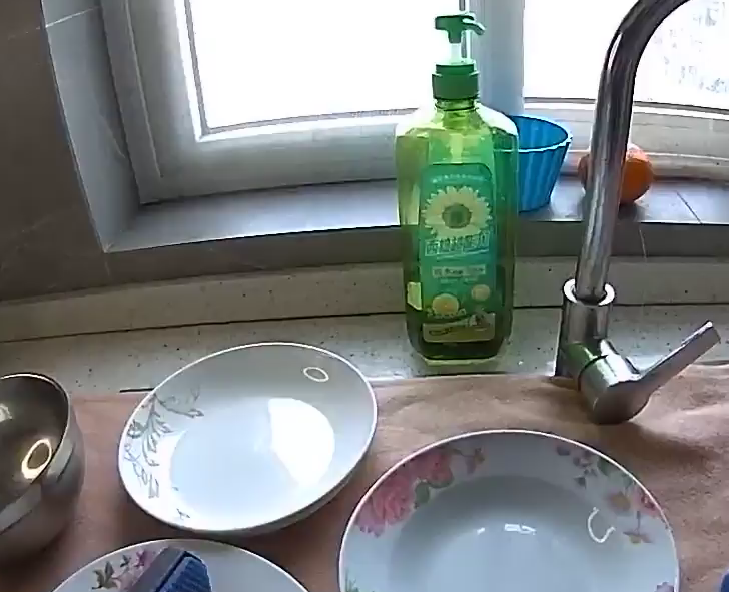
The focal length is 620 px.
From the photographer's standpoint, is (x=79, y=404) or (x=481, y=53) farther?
(x=481, y=53)

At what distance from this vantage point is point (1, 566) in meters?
0.344

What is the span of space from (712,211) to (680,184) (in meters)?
0.065

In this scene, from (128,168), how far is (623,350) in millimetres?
552

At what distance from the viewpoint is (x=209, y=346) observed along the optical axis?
585 mm

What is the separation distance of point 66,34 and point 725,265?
2.226 ft

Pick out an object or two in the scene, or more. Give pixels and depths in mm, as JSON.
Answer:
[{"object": "deep floral-rimmed plate", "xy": [510, 574], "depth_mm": 307}, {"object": "chrome faucet", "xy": [607, 150], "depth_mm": 349}]

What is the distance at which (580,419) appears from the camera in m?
0.400

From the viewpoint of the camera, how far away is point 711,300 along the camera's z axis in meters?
0.556

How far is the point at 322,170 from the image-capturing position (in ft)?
2.149

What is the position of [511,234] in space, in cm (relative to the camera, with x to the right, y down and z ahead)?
(11.1, -4.8, 46.1)

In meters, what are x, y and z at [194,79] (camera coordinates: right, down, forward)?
(-0.189, -0.238, 0.630)

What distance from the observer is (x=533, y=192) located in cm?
55.8

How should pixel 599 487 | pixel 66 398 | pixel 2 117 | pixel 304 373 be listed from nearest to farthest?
1. pixel 599 487
2. pixel 66 398
3. pixel 304 373
4. pixel 2 117

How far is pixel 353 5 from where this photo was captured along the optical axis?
0.596m

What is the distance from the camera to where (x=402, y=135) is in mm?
449

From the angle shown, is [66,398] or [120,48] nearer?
[66,398]

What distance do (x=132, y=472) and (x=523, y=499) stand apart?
0.253 meters
